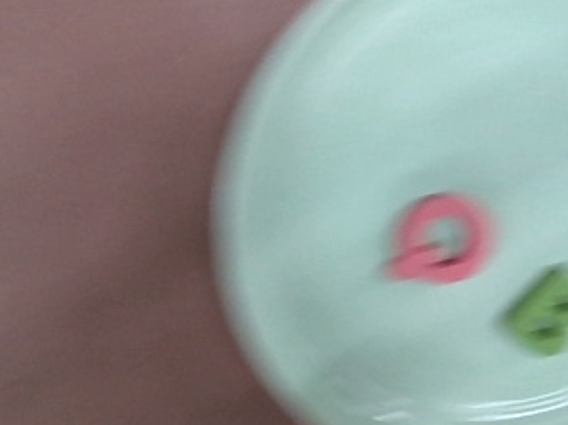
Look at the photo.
Prompt: Sweeping a ruler's edge bottom-to-top across the picture, which object does it meet first, the green letter near <546, 309> or the pink letter near <439, 241>?
(A) the pink letter
(B) the green letter
Response: (B)

Prompt: When passing the green letter near <546, 309> over to the pink letter near <439, 241>, does the object travel rightward in the photo?
(A) yes
(B) no
Response: (B)

Prompt: If we keep only the pixel columns to the left of the green letter near <546, 309>'s center, is the pink letter near <439, 241>'s center kept?
(A) yes
(B) no
Response: (A)

